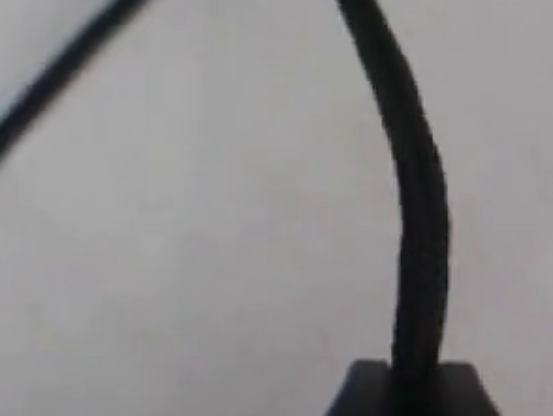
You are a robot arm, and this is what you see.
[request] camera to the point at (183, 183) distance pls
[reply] Roughly 26.1 cm from the viewpoint.
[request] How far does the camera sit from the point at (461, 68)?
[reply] Roughly 29.1 cm.
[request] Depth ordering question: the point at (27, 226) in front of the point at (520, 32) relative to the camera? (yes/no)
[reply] yes
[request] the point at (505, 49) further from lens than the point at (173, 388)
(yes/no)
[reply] yes
